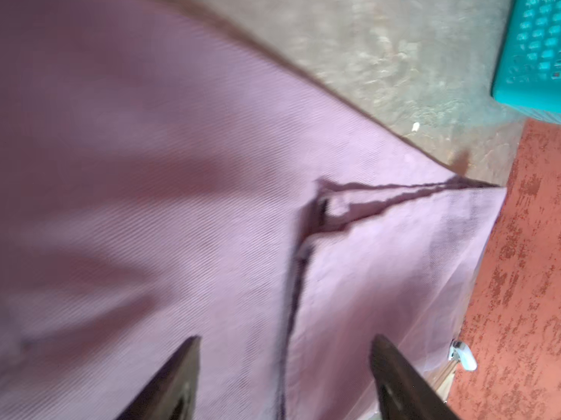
Where would you grab the cloth at column 135, row 157, its left or right side, to pull it in toward the middle of the image? Answer: right
Where should a robot be, left or right of the cloth at column 135, row 157, to pull it away from the side edge of the picture it's nearest? Answer: right
